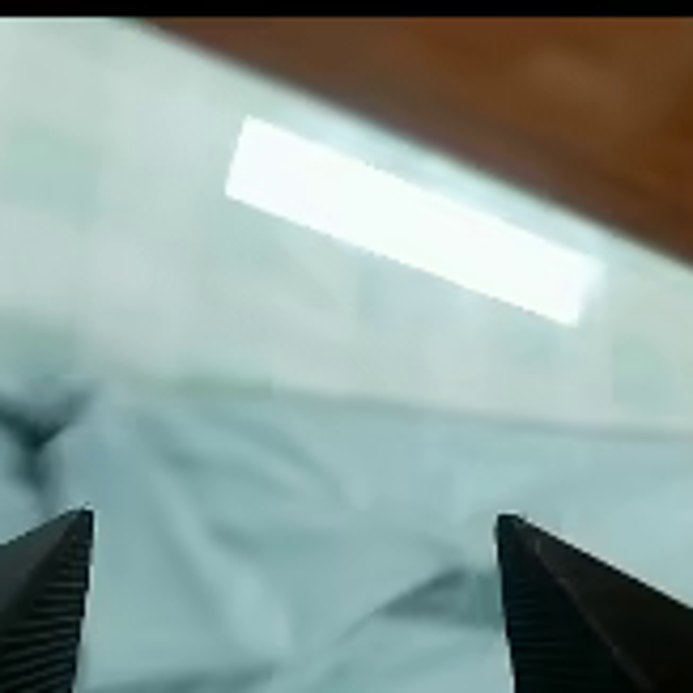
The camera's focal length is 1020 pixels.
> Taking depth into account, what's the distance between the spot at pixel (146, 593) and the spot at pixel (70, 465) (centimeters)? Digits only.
5.2
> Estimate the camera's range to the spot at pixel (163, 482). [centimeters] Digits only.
36.7
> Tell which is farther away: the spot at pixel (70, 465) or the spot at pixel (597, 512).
spot at pixel (597, 512)
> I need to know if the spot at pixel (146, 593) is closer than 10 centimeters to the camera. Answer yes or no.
No
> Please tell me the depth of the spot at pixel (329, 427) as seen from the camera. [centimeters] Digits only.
41.3
